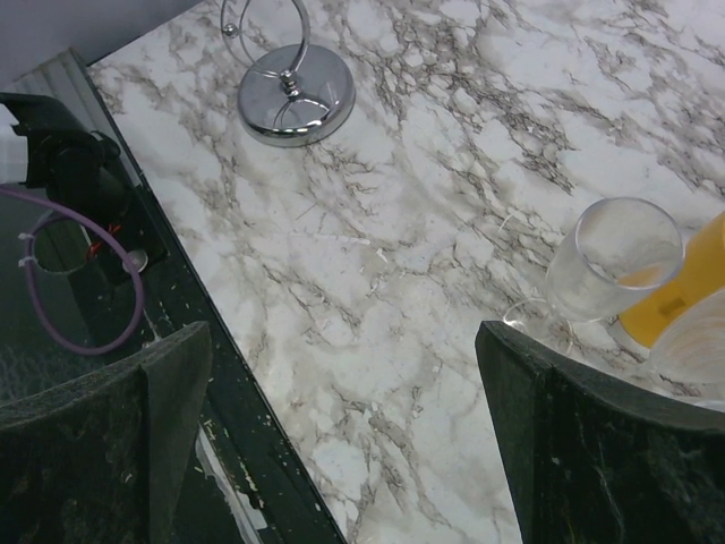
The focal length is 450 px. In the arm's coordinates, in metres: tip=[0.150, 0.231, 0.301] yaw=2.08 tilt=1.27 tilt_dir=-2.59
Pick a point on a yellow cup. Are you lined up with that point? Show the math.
Yellow cup: at (700, 277)
Spot straight below the gripper: (393, 410)
Gap right in the image ~ 0.214 m
Gap up in the image ~ 0.066 m
Image right, in the arm's axes = (cos(yaw), sin(yaw)) = (cos(2.08), sin(2.08)) = (-0.487, 0.873)
Image up, in the arm's axes = (-sin(yaw), cos(yaw)) = (-0.873, -0.487)
Move = gap right * image right + gap up * image up = 0.214 * (-0.487, 0.873) + 0.066 * (-0.873, -0.487) = (-0.162, 0.155) m
New position = tip + move = (0.150, 0.231) + (-0.162, 0.155) = (-0.012, 0.386) m
Length of the move = sqrt((-0.162)**2 + 0.155**2) = 0.224 m
Lined up (within 0.02 m)? 0.224 >= 0.02, so no
